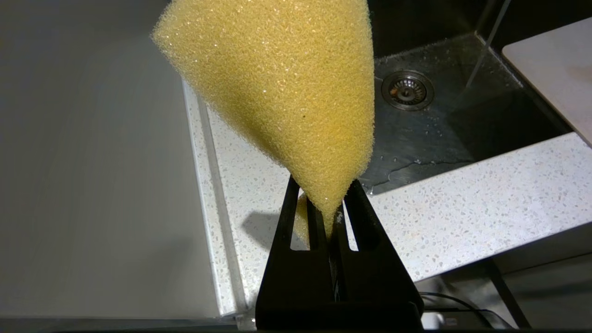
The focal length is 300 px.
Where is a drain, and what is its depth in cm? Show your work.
Pixel: (408, 89)
Opposite edges: (381, 90), (433, 90)
Size in pixels = 433 - 381 = 52 px
True size ≈ 11.6 cm
Distance = focal length · true size / size in pixels = 300 · 11.6 / 52 = 66.9 cm
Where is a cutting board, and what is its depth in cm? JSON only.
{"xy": [549, 57], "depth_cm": 43.6}
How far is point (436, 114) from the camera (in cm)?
66.0
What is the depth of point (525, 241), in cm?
30.9
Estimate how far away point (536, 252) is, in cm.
77.8
